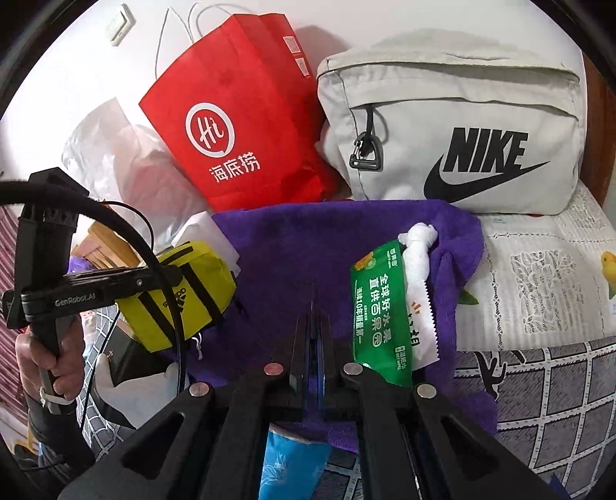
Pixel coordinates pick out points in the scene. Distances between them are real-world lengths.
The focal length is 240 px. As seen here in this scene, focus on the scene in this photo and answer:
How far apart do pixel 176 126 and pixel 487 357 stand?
1.421 ft

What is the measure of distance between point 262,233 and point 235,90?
186mm

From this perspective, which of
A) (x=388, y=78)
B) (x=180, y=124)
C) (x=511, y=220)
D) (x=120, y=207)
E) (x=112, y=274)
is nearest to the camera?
(x=112, y=274)

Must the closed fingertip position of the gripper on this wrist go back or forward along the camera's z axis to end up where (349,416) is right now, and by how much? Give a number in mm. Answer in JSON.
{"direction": "back", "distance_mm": 64}

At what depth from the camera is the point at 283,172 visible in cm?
28.0

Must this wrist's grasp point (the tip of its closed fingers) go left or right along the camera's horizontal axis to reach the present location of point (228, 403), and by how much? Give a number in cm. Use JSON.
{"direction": "left", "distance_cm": 2.9}

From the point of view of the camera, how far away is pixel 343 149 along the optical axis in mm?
231

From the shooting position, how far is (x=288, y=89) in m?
0.213

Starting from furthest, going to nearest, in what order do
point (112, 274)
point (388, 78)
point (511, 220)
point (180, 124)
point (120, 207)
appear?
1. point (120, 207)
2. point (180, 124)
3. point (511, 220)
4. point (388, 78)
5. point (112, 274)

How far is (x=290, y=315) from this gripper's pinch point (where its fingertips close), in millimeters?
88

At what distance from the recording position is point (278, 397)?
0.225 ft

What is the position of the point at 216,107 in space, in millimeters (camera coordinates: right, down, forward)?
(-118, -185, 224)

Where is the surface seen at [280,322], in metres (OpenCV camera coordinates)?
(-0.031, 0.057, 0.212)

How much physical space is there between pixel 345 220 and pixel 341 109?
0.393ft

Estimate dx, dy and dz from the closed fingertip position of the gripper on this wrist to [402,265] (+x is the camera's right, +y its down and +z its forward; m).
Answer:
(0.068, -0.033, 0.046)

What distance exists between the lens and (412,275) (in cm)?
16.4

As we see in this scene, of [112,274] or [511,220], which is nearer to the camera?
[112,274]

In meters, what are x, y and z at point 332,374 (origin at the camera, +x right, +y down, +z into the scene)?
(0.007, 0.041, 0.077)

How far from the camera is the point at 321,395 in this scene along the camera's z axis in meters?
0.070

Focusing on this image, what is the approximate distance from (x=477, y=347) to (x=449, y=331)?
0.045 m

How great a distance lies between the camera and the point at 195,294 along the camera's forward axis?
7.24 inches

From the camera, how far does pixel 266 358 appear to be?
19.1 centimetres

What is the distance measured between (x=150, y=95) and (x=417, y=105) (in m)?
0.350

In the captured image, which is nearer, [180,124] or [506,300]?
[506,300]

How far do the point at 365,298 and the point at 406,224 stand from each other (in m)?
0.084

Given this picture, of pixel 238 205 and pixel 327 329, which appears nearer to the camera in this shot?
pixel 327 329

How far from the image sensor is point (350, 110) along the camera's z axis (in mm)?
199
